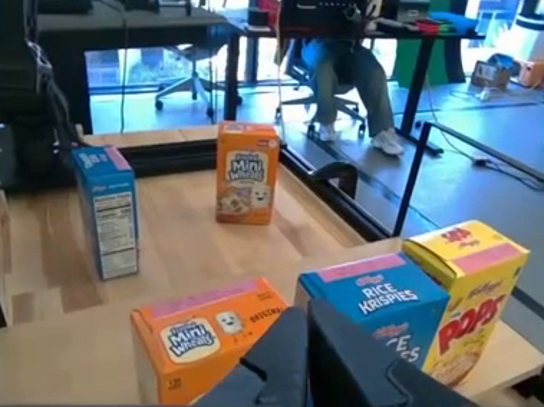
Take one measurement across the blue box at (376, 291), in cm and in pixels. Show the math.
Actual span ≈ 6.8 cm
Opposite edges: (329, 267), (438, 324)
Span in pixels = √((438 − 329)² + (324 − 267)²) = 123 px
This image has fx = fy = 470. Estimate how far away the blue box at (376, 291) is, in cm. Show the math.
Distance = focal length × actual span / span in pixels = 470 × 6.8 / 123 = 26.0 cm
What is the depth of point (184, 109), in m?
3.43
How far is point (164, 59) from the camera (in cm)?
355.2
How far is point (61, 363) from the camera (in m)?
0.34
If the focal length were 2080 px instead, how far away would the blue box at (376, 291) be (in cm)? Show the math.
Distance = focal length × actual span / span in pixels = 2080 × 6.8 / 123 = 115.0 cm
